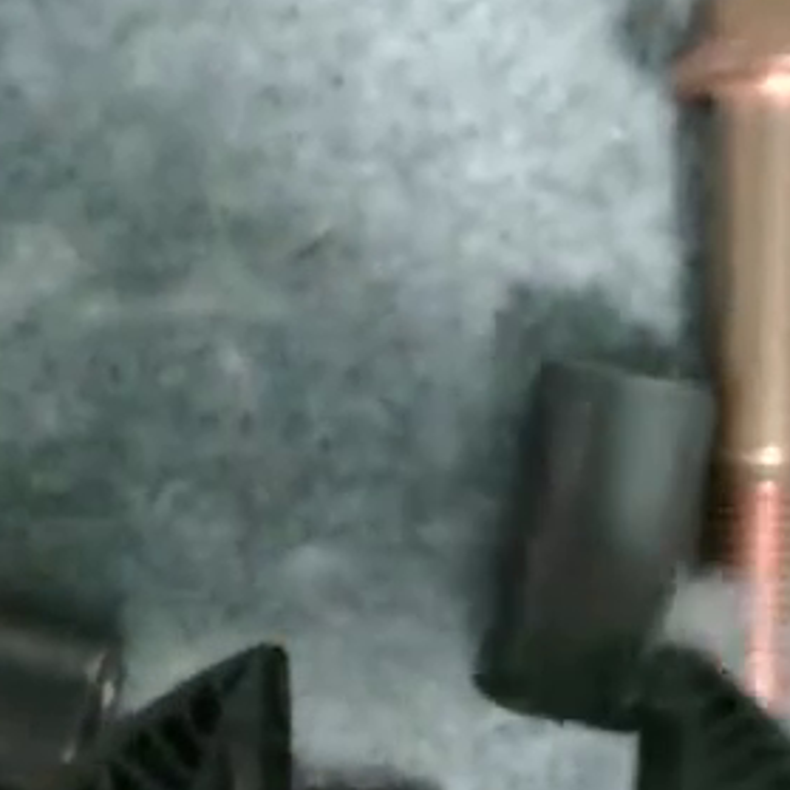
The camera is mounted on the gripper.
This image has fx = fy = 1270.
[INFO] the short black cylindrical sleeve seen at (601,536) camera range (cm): 12
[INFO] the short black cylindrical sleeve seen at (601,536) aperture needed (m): 0.02
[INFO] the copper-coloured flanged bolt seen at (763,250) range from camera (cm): 12
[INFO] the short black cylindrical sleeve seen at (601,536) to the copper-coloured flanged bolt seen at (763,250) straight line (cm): 3
